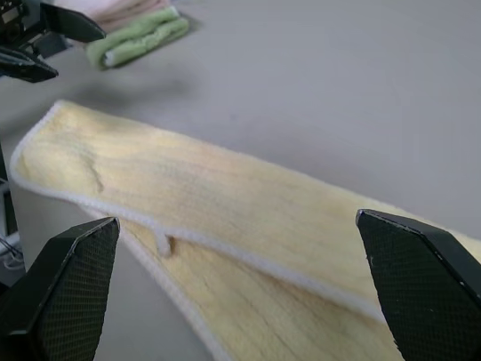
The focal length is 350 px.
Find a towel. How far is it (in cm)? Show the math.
Pixel: (154, 29)
Edges: (89, 60), (181, 16)
Apparent size = sqrt((181 - 89)**2 + (60 - 16)**2) = 102 px
Physical size ~ 16.0 cm
Distance = focal length * physical size / apparent size = 350 * 16.0 / 102 = 54.9 cm
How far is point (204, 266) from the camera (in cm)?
23.3
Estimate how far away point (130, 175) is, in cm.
32.0
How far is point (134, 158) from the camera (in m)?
0.336
